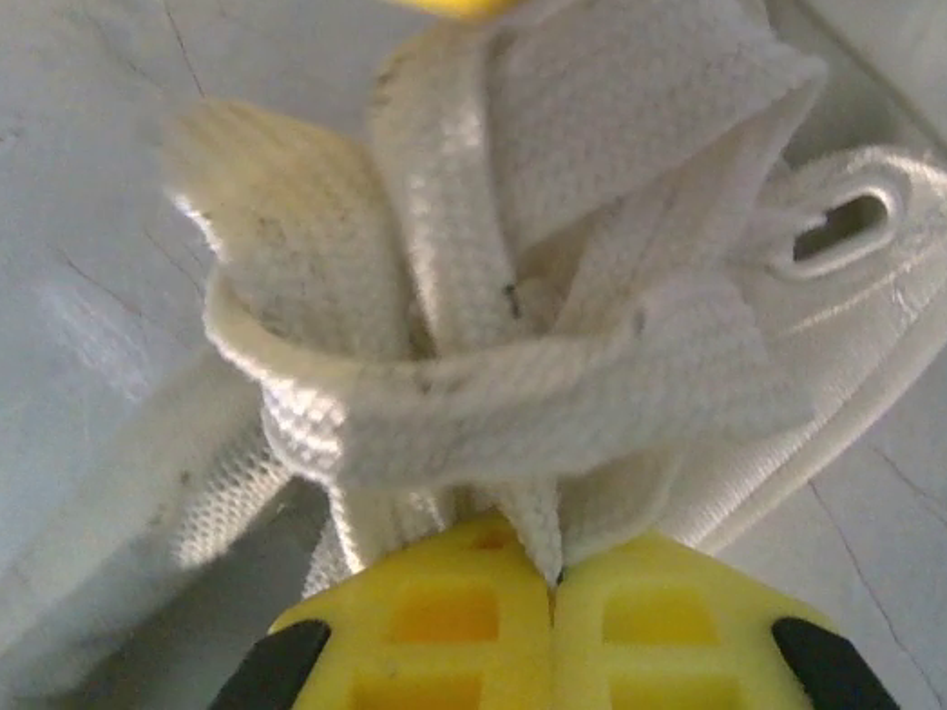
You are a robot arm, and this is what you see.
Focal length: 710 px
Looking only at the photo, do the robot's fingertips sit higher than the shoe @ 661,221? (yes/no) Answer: no
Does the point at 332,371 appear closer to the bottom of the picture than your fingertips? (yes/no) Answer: no
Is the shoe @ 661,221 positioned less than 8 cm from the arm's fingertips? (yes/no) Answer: yes
